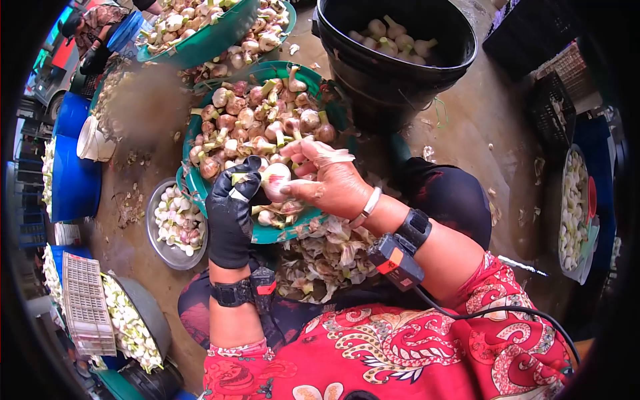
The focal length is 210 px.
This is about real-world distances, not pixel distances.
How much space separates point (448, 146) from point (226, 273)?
2.619 ft

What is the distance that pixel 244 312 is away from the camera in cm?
24.5

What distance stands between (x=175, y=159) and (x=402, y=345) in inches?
39.18

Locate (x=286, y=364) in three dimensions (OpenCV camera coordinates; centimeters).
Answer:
(-3.8, 19.8, 17.2)

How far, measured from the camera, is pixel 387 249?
0.189 meters

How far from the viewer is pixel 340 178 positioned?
225 millimetres

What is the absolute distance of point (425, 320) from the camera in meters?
0.175

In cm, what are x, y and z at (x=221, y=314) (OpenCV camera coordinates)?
(-13.8, 17.3, 22.9)

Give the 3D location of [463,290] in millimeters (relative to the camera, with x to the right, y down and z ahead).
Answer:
(176, 118, 181)

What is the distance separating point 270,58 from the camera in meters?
0.679

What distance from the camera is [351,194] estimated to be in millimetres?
223

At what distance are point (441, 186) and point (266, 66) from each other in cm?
58.9

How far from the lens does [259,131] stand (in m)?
0.589

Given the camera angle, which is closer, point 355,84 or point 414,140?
point 355,84

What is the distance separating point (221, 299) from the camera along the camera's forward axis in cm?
23.1

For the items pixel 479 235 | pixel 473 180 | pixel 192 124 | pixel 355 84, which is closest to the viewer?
pixel 479 235

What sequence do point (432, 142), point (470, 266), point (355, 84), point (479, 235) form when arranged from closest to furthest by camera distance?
point (470, 266) → point (479, 235) → point (355, 84) → point (432, 142)

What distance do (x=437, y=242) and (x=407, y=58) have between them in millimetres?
512

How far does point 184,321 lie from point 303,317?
0.240m

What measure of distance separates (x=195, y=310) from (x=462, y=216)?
0.445 m

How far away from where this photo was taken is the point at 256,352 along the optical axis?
0.229 meters
